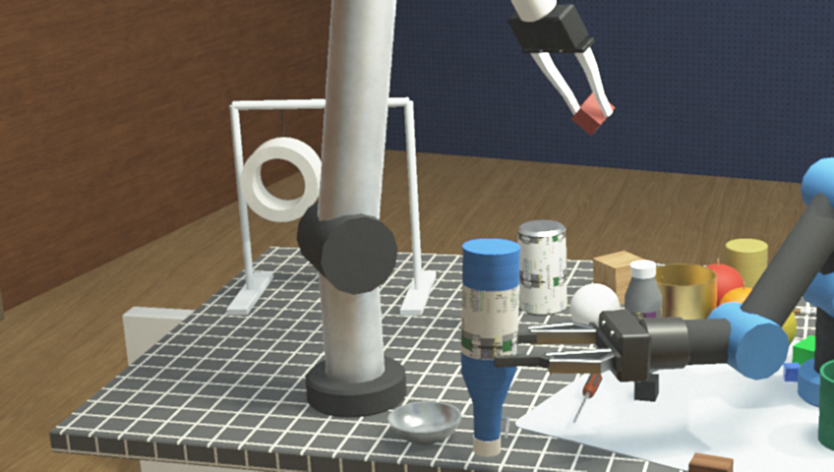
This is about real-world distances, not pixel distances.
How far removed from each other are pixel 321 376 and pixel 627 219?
3168mm

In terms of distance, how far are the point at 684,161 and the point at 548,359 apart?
391.3cm

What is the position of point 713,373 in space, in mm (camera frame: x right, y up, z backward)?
(367, -170, -1774)

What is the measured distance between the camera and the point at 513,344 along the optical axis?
150.6 cm

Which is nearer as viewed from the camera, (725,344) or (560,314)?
(725,344)

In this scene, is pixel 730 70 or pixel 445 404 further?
pixel 730 70

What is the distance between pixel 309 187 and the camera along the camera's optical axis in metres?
2.017

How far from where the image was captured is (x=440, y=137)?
573.7cm

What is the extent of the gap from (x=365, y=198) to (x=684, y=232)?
3.116 metres

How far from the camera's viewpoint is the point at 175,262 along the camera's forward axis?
4.612 meters

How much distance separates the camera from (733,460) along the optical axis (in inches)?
59.45

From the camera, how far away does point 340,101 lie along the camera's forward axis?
5.340 feet

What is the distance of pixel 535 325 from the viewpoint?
62.25 inches

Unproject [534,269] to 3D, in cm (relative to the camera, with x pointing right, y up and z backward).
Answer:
(16.2, -4.7, -197.4)

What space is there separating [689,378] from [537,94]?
378.8cm

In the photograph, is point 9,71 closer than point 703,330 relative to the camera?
No

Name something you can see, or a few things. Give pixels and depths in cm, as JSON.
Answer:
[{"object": "block", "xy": [590, 115], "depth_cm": 175.3}, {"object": "bowl", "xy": [425, 421], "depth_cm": 167.0}]

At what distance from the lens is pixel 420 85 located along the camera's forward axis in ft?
18.729
